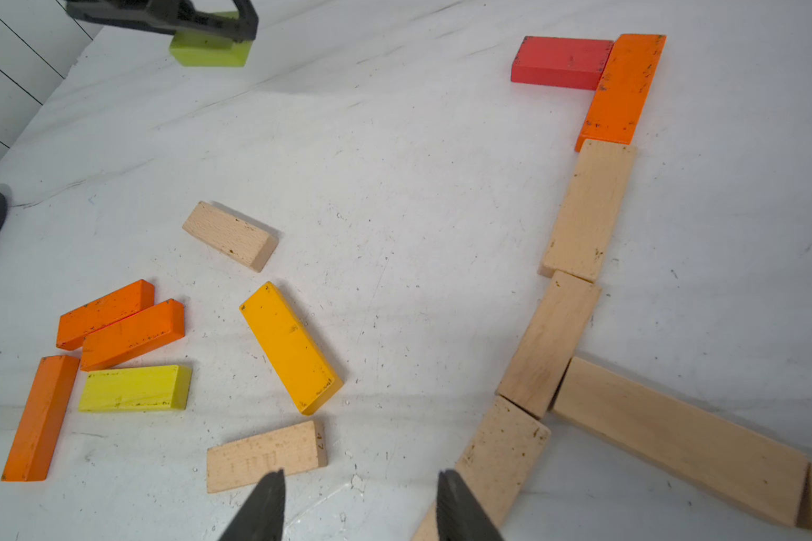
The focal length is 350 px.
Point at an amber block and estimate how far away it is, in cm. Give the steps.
Pixel: (290, 347)
Edge pixels: (251, 296), (324, 402)
Size in the image = √((324 − 251)² + (402 − 296)²) = 129 px
Real size ≈ 9.1 cm
Depth = focal length × real size ÷ size in the image = 350 × 9.1 ÷ 129 = 24.7 cm
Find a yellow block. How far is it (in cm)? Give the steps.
Pixel: (134, 389)
Edge pixels: (134, 368), (135, 411)
Size in the image = √((135 − 134)² + (411 − 368)²) = 43 px
Real size ≈ 3.0 cm
Depth = focal length × real size ÷ size in the image = 350 × 3.0 ÷ 43 = 24.4 cm
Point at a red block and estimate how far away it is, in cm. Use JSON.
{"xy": [558, 63], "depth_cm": 25.8}
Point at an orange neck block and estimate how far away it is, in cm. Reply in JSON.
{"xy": [624, 87], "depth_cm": 23.5}
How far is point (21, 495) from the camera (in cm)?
27.0
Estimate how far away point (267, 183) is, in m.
0.318
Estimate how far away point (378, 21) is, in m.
0.358
